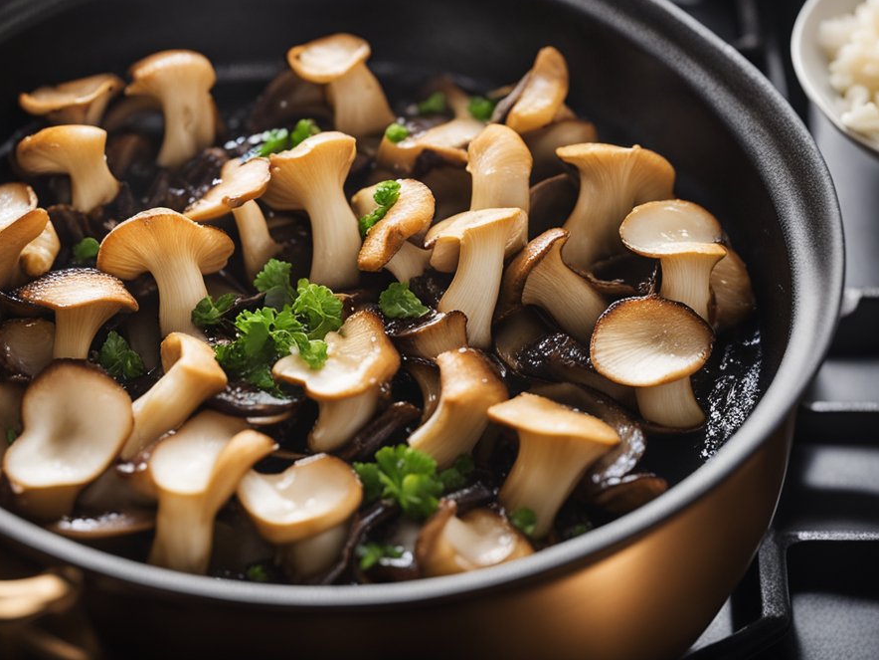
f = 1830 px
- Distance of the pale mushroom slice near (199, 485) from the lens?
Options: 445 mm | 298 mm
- 445 mm
